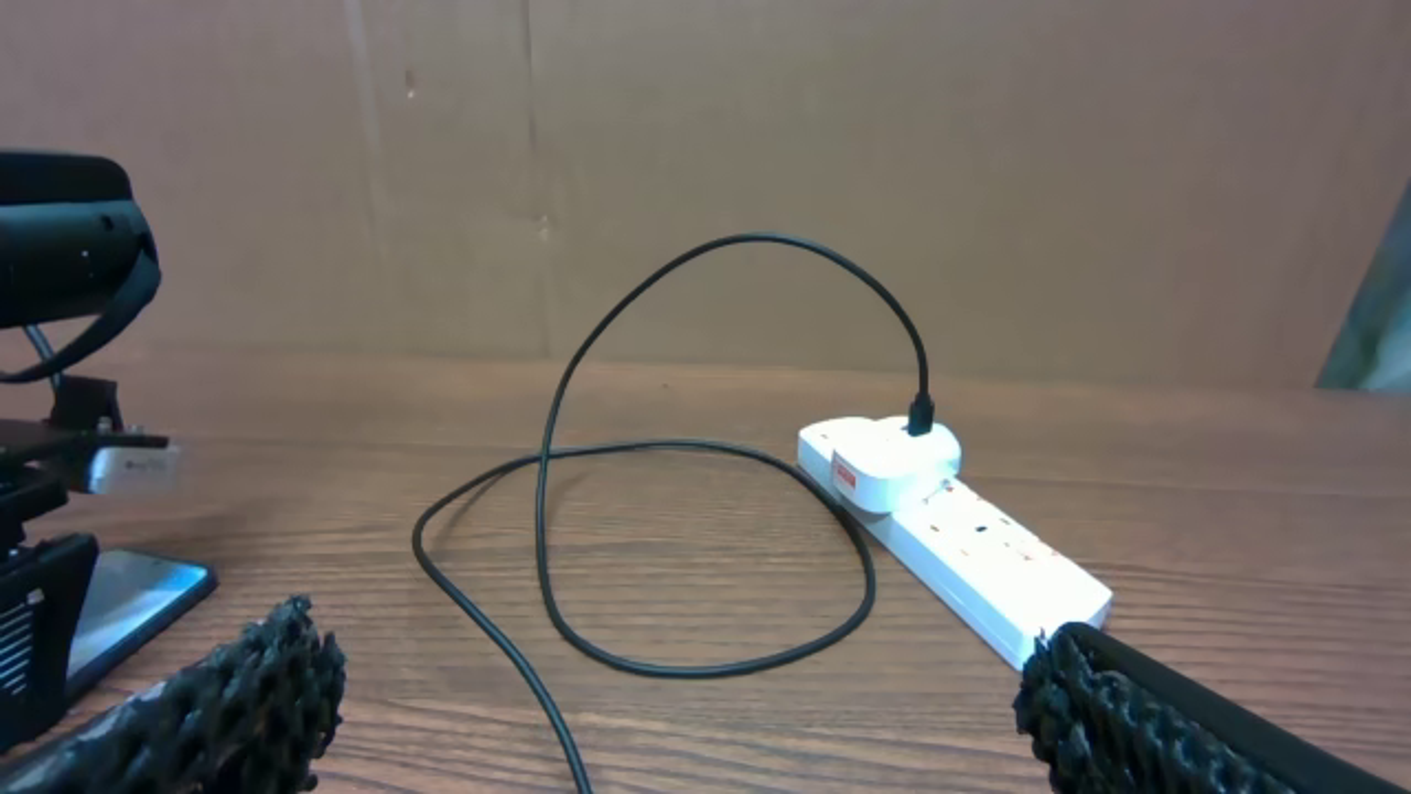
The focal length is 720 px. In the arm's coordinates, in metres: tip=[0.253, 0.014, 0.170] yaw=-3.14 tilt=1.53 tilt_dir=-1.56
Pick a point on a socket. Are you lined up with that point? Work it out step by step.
Socket: pixel (973, 541)
Where the gripper would land if lowered straight down: below the picture
Gap right in the picture ~ 0.142 m
Gap up in the picture ~ 0.232 m
Picture right, in the arm's axes = (cos(yaw), sin(yaw)) = (cos(-3.14), sin(-3.14)) = (-1.000, -0.002)
Picture up, in the arm's axes = (-sin(yaw), cos(yaw)) = (0.002, -1.000)
Move = gap right * picture right + gap up * picture up = 0.142 * (-1.000, -0.002) + 0.232 * (0.002, -1.000) = (-0.142, -0.232) m
Target = tip + move = (0.253, 0.014) + (-0.142, -0.232) = (0.111, -0.218) m
Distance to move = sqrt((-0.142)**2 + (-0.232)**2) = 0.272 m
Lined up (within 0.02 m)? 0.272 >= 0.02, so no
